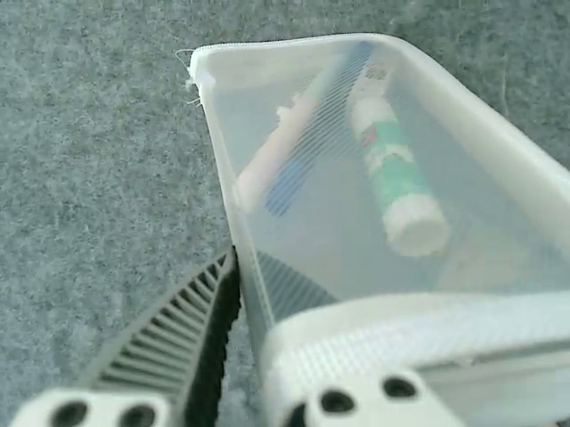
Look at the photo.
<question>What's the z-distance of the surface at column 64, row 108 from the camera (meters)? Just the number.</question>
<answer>0.239</answer>
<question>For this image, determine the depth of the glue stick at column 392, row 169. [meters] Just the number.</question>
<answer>0.221</answer>
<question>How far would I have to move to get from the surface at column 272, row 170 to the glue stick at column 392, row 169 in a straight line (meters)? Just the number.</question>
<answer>0.066</answer>
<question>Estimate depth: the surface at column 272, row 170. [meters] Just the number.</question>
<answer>0.220</answer>
